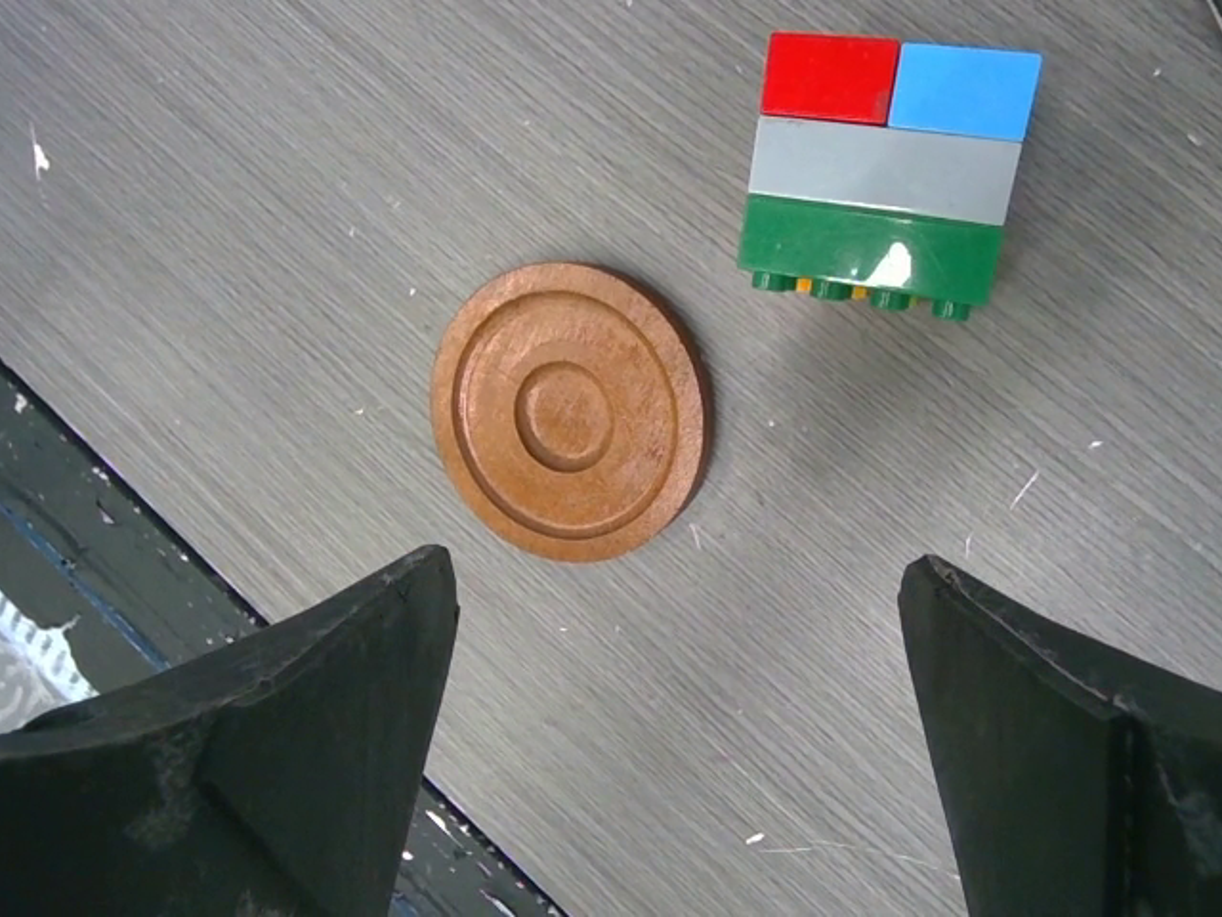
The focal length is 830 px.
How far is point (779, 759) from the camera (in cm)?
31.4
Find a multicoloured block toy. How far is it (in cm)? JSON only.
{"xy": [890, 119], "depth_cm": 19.7}
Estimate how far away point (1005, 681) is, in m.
0.10
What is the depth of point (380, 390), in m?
0.33
